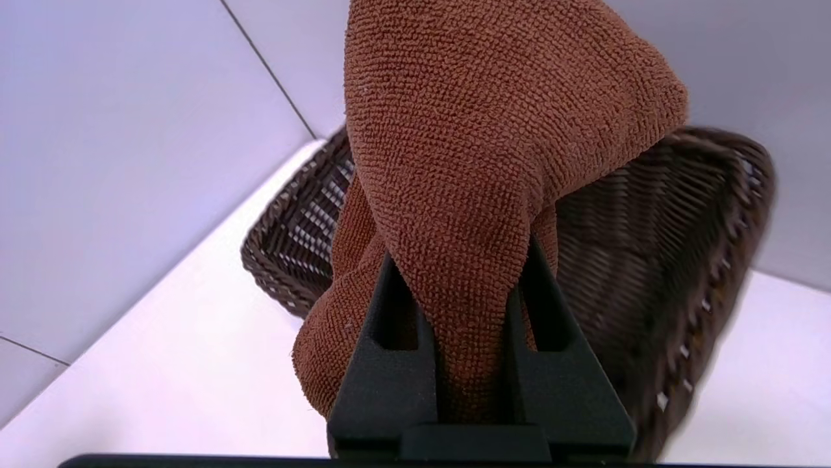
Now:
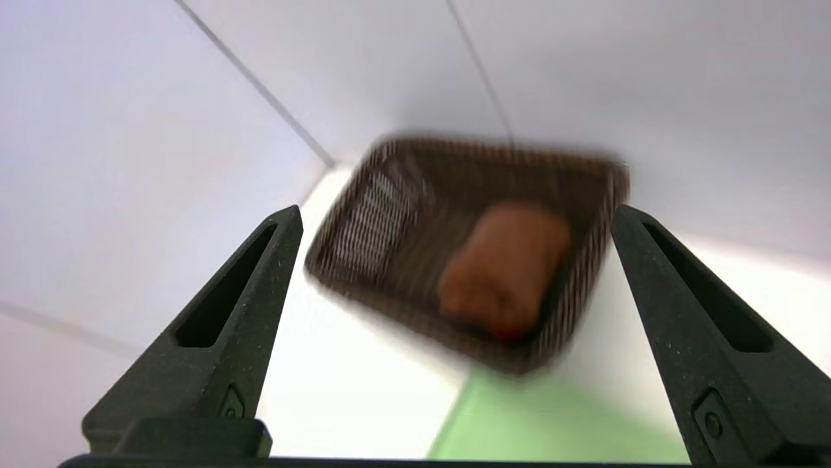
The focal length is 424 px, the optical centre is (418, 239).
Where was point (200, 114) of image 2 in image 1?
[152, 42]
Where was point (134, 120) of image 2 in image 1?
[51, 26]
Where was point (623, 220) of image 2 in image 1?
on the gripper
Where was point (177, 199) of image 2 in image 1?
[103, 147]
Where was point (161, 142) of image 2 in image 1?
[91, 66]
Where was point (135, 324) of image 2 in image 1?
[12, 303]
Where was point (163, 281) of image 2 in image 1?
[65, 252]
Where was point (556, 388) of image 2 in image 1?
out of view
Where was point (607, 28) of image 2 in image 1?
out of view
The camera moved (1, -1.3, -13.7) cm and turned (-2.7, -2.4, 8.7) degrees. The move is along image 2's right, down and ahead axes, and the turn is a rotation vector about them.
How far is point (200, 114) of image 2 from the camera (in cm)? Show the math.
In image 1: (152, 42)
Lens distortion: small
Corrected for the turn = (152, 42) rotated by (2.7, 2.4, -8.7) degrees = (143, 64)
Parallax in x = 143 - 200 = -57 px
Pixels from centre = 143 - 418 = -275 px
Depth = (focal length · move right - pixels from centre · move ahead) / parallax = (424 · 1 - (-275) · (-13.7)) / (-57) = (424 - 3767.5) / (-57) = -3343.5 / (-57) = 58.7 cm
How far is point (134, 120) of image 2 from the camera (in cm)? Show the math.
In image 1: (51, 26)
Lens distortion: small
Corrected for the turn = (51, 26) rotated by (2.7, 2.4, -8.7) degrees = (45, 65)
Parallax in x = 45 - 134 = -89 px
Pixels from centre = 45 - 418 = -373 px
Depth = (focal length · move right - pixels from centre · move ahead) / parallax = (424 · 1 - (-373) · (-13.7)) / (-89) = (424 - 5110.1) / (-89) = -4686.1 / (-89) = 52.7 cm
